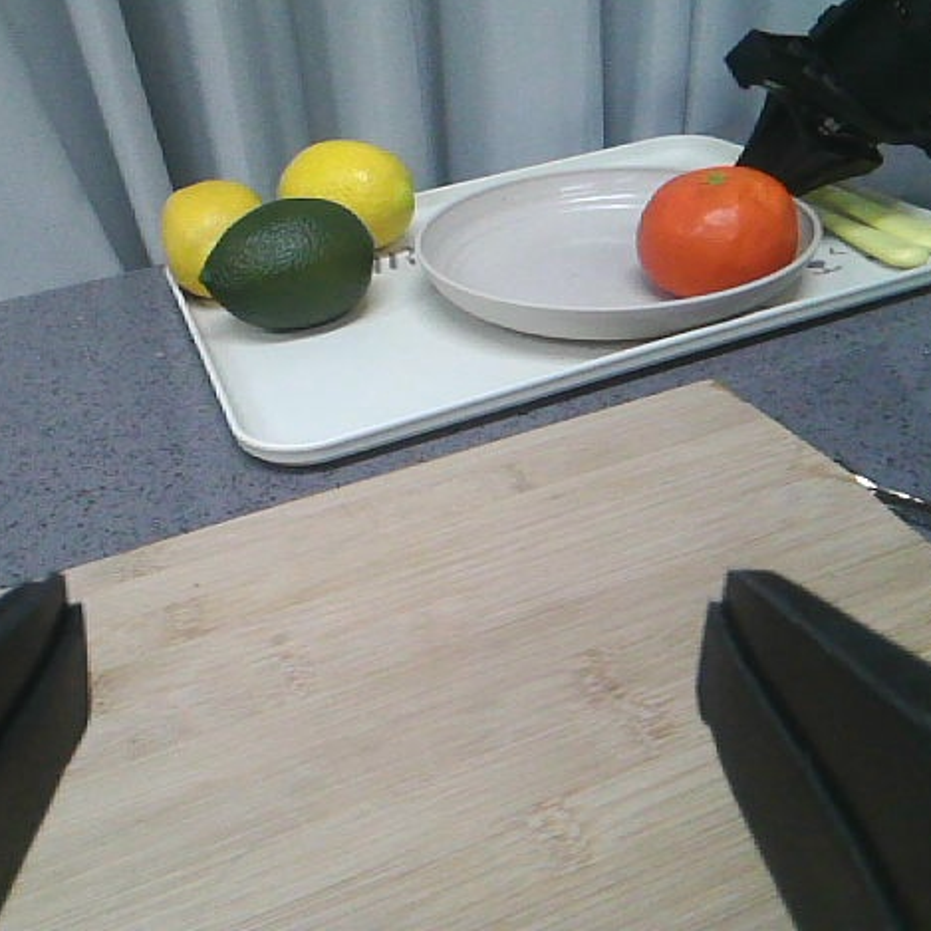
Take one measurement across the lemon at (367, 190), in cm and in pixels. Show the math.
Physical size ≈ 7.3 cm
Opposite edges: (299, 155), (411, 213)
Size in pixels = √((411 - 299)² + (213 - 155)²) = 126 px
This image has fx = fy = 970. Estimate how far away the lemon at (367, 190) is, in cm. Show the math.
Depth = focal length × physical size / size in pixels = 970 × 7.3 / 126 = 56.2 cm
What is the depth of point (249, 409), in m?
0.438
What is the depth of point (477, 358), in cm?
45.4
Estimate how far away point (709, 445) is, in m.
0.347
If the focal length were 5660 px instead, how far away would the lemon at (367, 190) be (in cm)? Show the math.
Depth = focal length × physical size / size in pixels = 5660 × 7.3 / 126 = 327.9 cm
